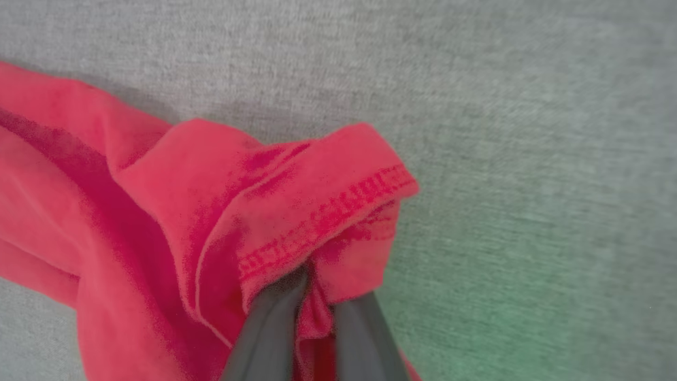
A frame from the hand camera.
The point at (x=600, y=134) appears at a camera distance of 9.3 cm.
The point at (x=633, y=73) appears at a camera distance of 9.1 cm.
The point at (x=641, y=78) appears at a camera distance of 9.0 cm.
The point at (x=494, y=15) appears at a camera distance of 9.5 cm.
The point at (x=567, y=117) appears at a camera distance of 9.4 cm.
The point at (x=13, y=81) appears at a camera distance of 12.1 cm.
